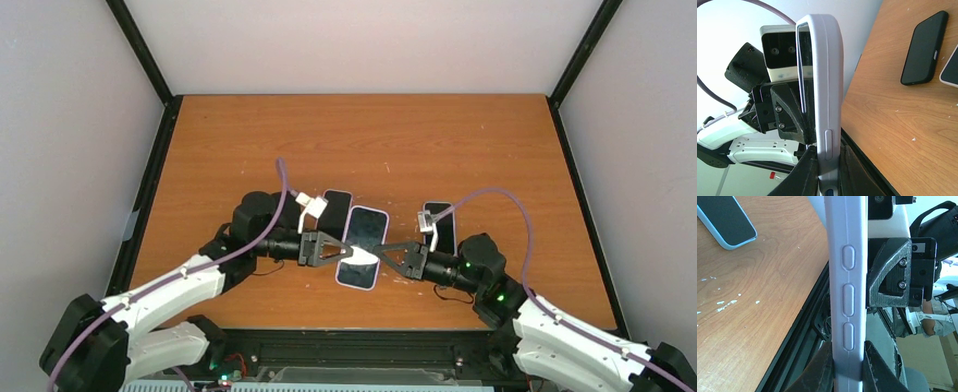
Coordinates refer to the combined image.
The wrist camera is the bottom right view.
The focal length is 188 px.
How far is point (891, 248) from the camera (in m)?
0.157
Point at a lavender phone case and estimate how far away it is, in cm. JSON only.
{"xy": [846, 264], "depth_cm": 6.0}
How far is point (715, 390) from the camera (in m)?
0.211
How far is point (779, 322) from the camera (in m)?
0.328
